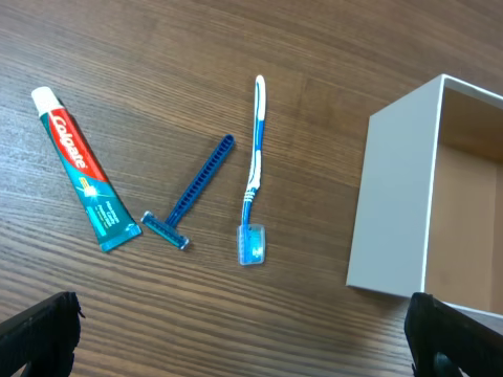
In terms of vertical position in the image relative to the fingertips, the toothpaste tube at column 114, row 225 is further up.
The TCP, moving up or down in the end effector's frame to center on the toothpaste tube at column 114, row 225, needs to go 80 millimetres down.
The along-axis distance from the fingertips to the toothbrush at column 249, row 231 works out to 194 millimetres.
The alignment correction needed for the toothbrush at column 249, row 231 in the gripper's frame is 5 millimetres right and 101 millimetres down.
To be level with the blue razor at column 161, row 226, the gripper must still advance 179 millimetres.
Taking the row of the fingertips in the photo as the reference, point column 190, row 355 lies below it.
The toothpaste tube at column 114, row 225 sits 218 millimetres from the gripper's fingertips.
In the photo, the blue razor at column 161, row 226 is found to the left of the gripper.
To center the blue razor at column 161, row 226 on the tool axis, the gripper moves 71 millimetres left and 86 millimetres down.
